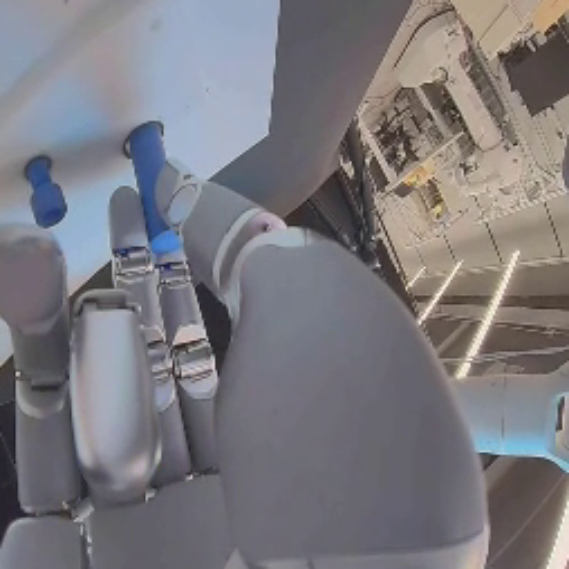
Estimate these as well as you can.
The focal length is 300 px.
1. depth from camera for the point at 321,115
Around 29.8 cm.
2. How much distance lies between the point at 218,153 and the blue peg located at 146,173, point to point?
Around 9.8 cm.
3. please estimate depth for the blue peg located at 146,173
Around 12.0 cm.
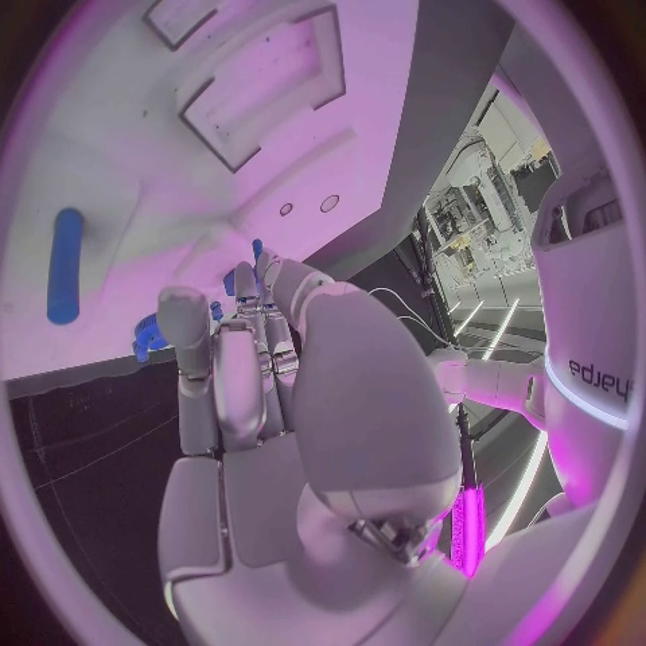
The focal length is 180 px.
4. depth from camera for the point at 300,144
Around 9.7 cm.
5. How much distance lies between the point at 469,250 and the point at 300,144, point to point?
Around 411.0 cm.
6. please estimate depth for the point at 396,291
Around 67.6 cm.
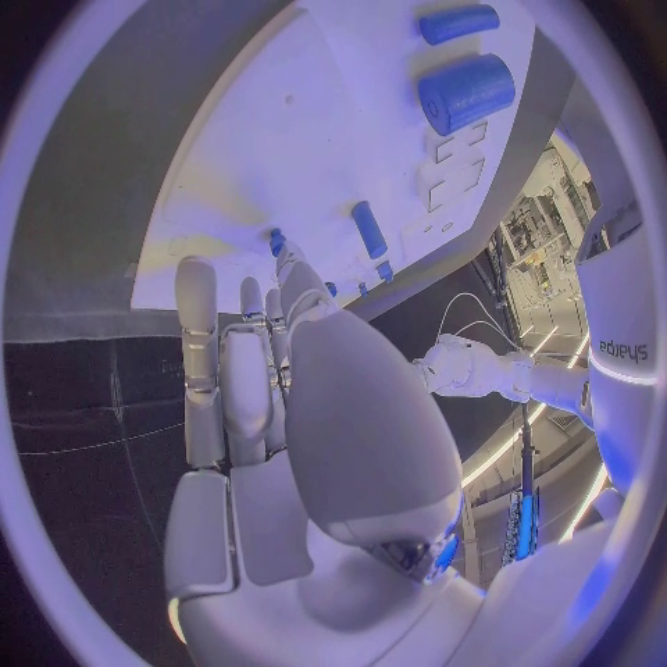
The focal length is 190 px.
7. depth from camera for the small blue peg located at 277,242
Around 13.2 cm.
8. How much distance lies between the small blue peg located at 277,242 and the point at 359,214, point to point?
Around 7.0 cm.
9. please estimate depth for the point at 359,214
Around 14.4 cm.
